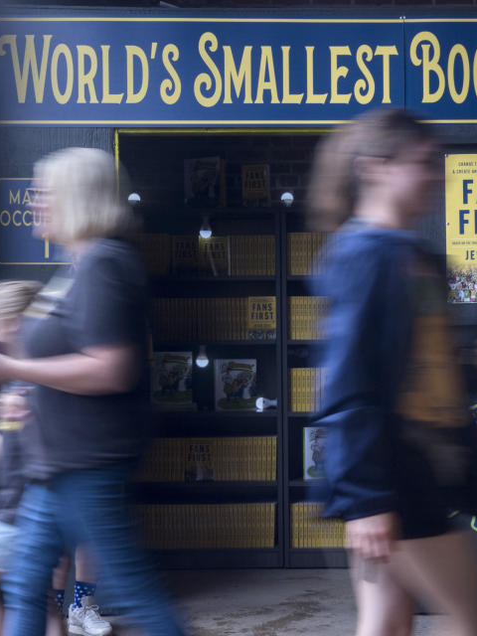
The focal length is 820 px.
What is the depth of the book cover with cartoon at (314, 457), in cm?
582.0
